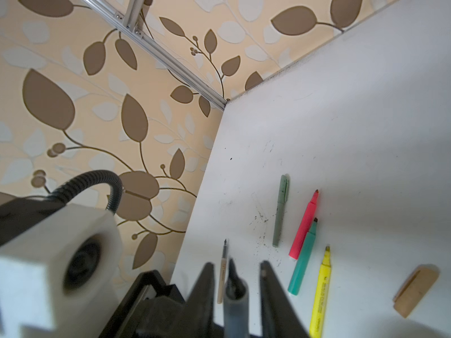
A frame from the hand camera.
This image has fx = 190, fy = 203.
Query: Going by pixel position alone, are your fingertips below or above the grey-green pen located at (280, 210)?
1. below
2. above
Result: 1. below
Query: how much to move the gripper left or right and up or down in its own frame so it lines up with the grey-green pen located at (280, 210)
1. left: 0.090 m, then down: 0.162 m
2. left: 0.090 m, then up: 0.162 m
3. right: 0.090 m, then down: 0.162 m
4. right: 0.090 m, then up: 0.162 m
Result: 3. right: 0.090 m, then down: 0.162 m
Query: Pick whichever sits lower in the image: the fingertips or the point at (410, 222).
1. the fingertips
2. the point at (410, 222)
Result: 1. the fingertips
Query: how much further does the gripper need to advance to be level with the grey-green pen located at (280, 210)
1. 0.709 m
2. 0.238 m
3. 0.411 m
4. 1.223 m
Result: 2. 0.238 m
